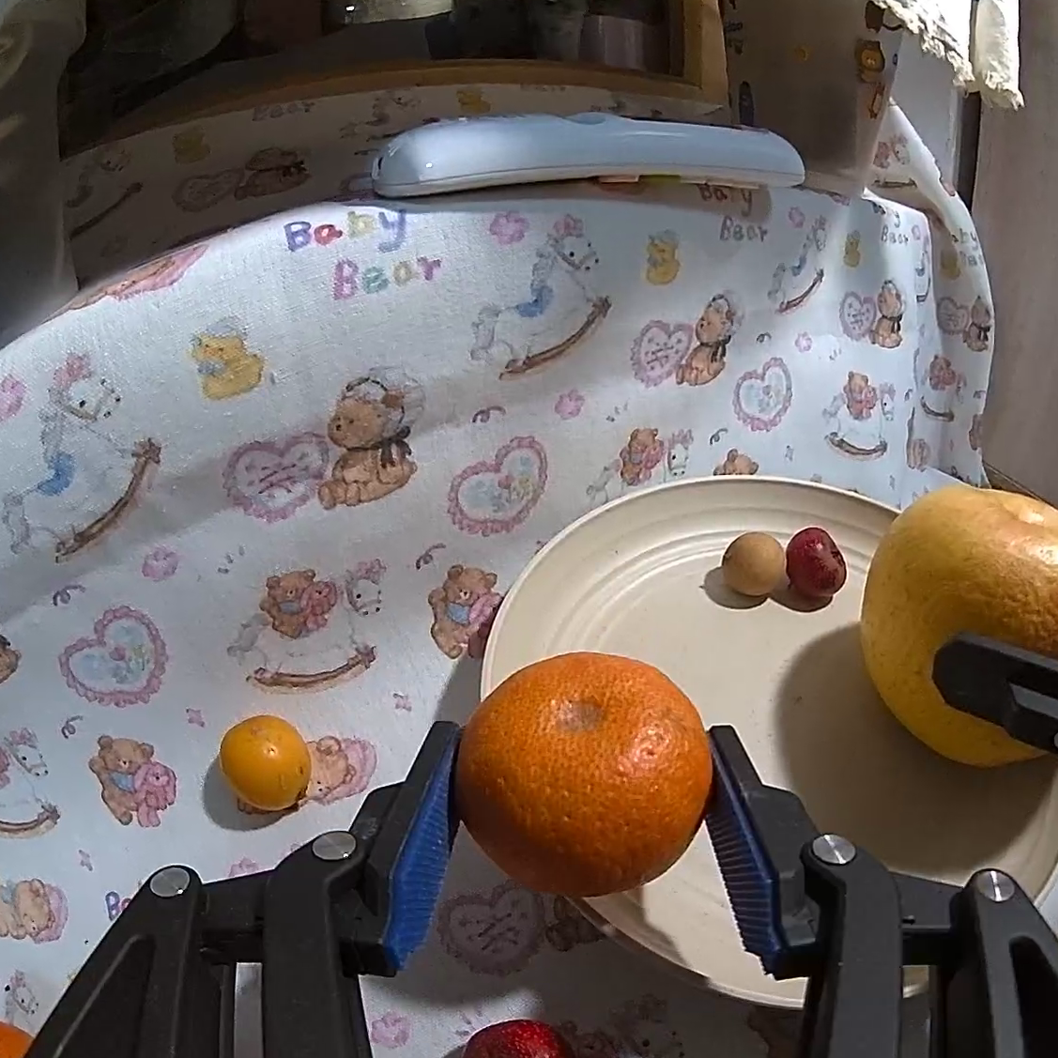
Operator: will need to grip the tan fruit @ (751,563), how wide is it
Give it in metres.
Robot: 0.024
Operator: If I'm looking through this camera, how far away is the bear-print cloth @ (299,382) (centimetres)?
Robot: 12.0
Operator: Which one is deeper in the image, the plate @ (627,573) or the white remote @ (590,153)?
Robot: plate
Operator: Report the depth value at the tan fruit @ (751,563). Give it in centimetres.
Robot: 20.1
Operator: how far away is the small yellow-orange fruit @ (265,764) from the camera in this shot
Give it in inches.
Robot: 5.5
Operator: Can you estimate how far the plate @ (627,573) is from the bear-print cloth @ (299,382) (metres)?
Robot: 0.130
